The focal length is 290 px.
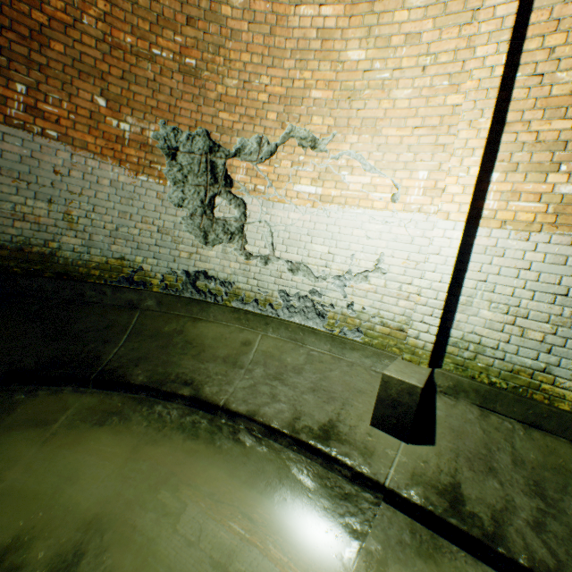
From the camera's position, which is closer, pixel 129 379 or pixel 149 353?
pixel 129 379

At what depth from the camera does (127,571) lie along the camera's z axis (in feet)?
4.30

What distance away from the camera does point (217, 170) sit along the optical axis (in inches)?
156

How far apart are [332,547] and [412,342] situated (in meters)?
2.06

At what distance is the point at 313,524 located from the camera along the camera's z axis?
174 cm

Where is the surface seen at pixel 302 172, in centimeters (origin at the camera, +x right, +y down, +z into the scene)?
(22, -150, 380)

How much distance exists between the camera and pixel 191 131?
151 inches

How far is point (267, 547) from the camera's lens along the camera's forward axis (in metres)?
1.55

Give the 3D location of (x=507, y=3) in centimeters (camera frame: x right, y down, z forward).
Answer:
(181, -232, 234)

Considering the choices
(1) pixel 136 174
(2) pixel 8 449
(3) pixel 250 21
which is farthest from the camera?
(1) pixel 136 174

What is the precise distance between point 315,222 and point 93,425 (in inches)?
123

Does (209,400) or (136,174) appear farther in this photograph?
(136,174)

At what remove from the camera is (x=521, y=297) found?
2807 millimetres

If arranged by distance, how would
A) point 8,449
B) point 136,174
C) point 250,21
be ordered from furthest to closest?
1. point 136,174
2. point 250,21
3. point 8,449

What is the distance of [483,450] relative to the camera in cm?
246

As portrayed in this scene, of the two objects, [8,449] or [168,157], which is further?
[168,157]

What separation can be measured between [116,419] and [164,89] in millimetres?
3827

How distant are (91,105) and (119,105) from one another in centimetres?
30

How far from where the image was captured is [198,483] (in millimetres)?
1869

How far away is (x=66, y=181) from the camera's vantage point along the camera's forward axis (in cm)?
355

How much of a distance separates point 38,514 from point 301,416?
1.86 meters

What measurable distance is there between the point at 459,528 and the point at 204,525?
5.15 feet

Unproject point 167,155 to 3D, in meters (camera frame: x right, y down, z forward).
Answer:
(-1.61, -1.76, 3.88)
